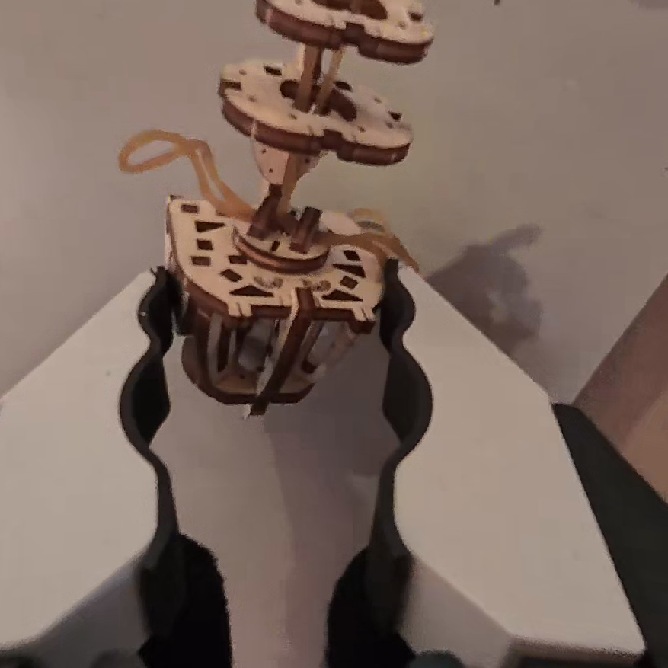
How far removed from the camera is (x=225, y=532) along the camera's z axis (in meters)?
0.191

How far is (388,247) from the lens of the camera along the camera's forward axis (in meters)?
0.146

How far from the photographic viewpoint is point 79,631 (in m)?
0.062

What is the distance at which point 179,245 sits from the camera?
12.0cm

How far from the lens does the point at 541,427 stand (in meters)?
0.093

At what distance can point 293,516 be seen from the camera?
185mm

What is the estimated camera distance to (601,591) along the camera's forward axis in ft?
0.229

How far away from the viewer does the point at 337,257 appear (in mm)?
133
